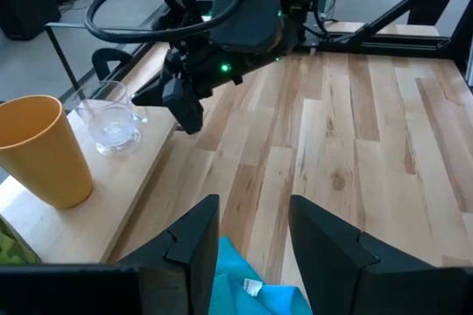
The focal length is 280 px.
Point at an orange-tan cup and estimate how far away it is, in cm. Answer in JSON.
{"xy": [41, 166], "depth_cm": 28.8}
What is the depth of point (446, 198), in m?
0.400
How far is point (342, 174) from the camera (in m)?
0.438
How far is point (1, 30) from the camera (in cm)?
320.0
